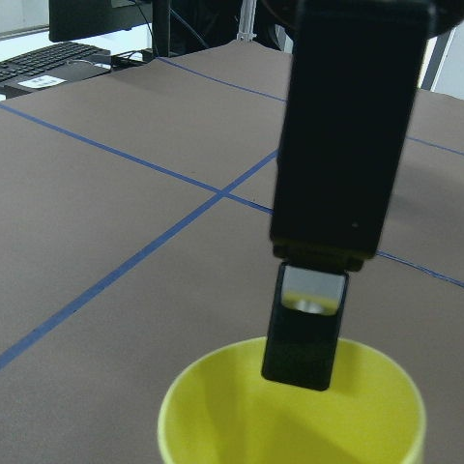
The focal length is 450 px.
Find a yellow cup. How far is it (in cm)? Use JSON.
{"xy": [223, 415], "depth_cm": 14.9}
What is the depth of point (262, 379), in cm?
15.7
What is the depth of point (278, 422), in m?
0.158
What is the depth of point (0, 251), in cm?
40.2
